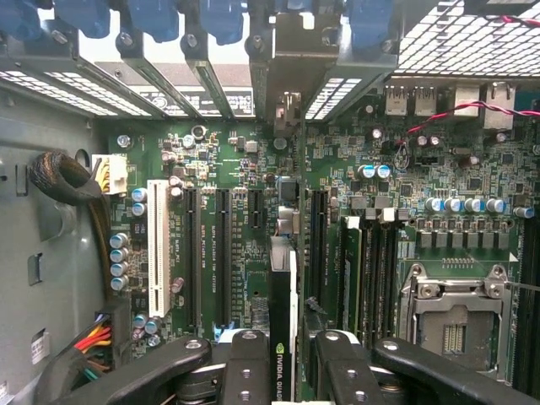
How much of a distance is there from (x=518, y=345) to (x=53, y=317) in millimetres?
292

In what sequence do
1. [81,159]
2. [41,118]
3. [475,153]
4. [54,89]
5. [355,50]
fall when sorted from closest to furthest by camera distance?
1. [355,50]
2. [54,89]
3. [41,118]
4. [81,159]
5. [475,153]

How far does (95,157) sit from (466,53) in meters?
0.196

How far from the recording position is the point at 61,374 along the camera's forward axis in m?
0.161

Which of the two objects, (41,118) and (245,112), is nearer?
(41,118)

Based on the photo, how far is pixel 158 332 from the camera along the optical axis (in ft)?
0.725

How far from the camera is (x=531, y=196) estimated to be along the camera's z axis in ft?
0.719

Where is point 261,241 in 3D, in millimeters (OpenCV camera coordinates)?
(-5, 23, 218)

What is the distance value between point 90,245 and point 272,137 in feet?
0.436

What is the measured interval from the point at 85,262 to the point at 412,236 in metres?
0.208

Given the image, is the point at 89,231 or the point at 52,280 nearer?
the point at 52,280

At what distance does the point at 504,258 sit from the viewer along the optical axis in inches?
8.74

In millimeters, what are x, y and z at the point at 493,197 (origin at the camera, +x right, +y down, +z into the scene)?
(149, -6, 219)

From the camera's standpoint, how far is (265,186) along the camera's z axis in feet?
0.708

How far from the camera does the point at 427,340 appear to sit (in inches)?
8.77

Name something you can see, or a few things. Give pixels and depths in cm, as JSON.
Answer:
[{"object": "gpu", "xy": [283, 337], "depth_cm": 13.8}, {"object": "green motherboard", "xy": [228, 160], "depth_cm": 21.4}, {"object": "silver processor socket", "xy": [452, 311], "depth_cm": 22.1}]

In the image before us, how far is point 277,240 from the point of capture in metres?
0.157

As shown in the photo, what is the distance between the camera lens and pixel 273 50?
0.337ft
